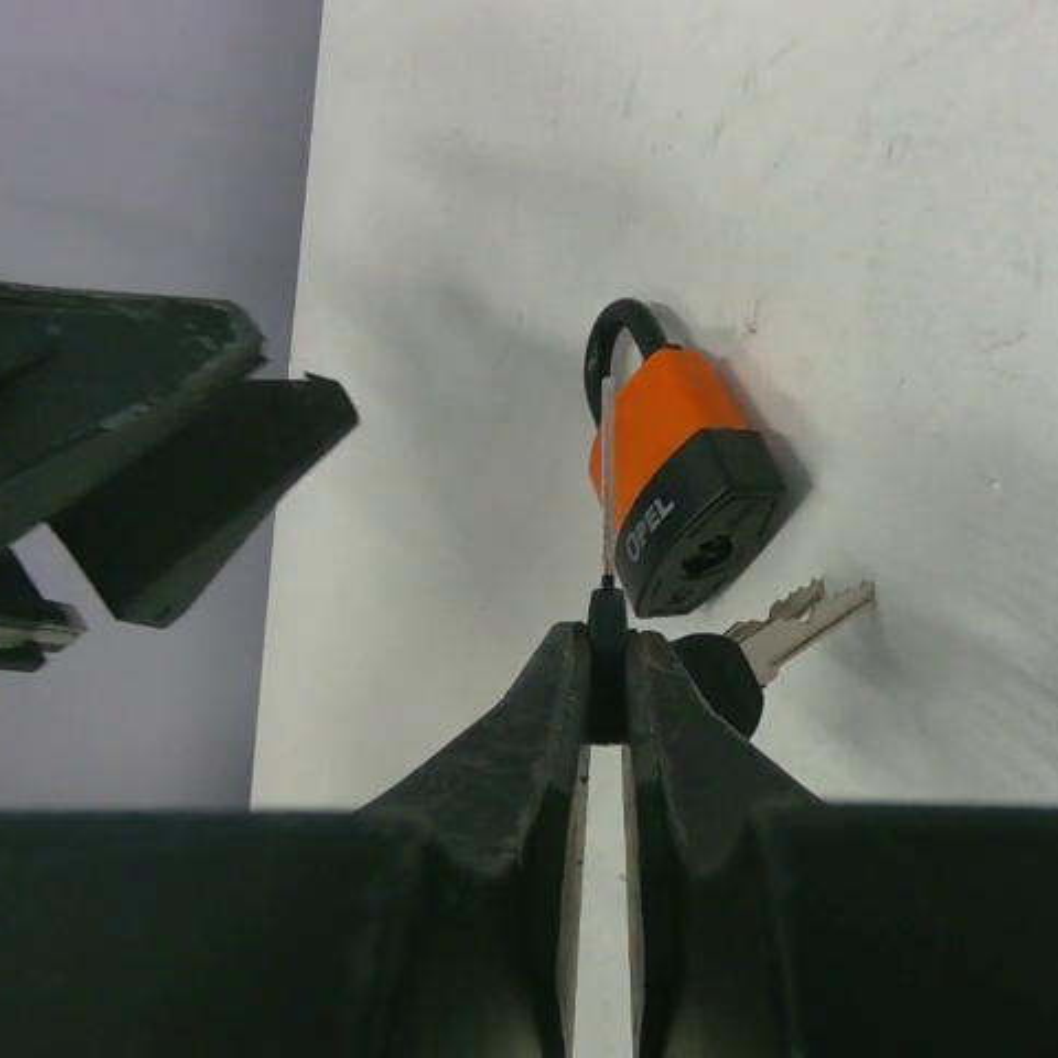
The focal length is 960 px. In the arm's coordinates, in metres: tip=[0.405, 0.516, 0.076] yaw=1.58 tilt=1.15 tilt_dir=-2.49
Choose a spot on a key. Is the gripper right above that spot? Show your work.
Key: at (732, 662)
Where the gripper would land: (841, 614)
Offset right in the picture ≈ 0.000 m
Offset up in the picture ≈ -0.006 m
Picture right, in the arm's axes = (cos(yaw), sin(yaw)) = (cos(1.58), sin(1.58)) = (-0.009, 1.000)
Picture up, in the arm's axes = (-sin(yaw), cos(yaw)) = (-1.000, -0.009)
Move = offset right × picture right + offset up × picture up = 0.000 × (-0.009, 1.000) + (-0.006) × (-1.000, -0.009) = (0.006, 0.000) m
New position = tip + move = (0.405, 0.516) + (0.006, 0.000) = (0.411, 0.516) m
Length of the move = √(0.006² + 0.000²) = 0.006 m
Lined up (within 0.02 m)? 0.006 < 0.02, so yes
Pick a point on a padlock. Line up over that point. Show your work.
Padlock: at (699, 494)
Where the gripper would land: (841, 614)
Offset right in the picture ≈ -0.019 m
Offset up in the picture ≈ 0.022 m
Picture right, in the arm's axes = (cos(yaw), sin(yaw)) = (cos(1.58), sin(1.58)) = (-0.009, 1.000)
Picture up, in the arm's axes = (-sin(yaw), cos(yaw)) = (-1.000, -0.009)
Move = offset right × picture right + offset up × picture up = -0.019 × (-0.009, 1.000) + 0.022 × (-1.000, -0.009) = (-0.022, -0.019) m
New position = tip + move = (0.405, 0.516) + (-0.022, -0.019) = (0.383, 0.497) m
Length of the move = √((-0.022)² + (-0.019)²) = 0.029 m
Already lined up (within 0.02 m)? 0.029 ≥ 0.02, so no
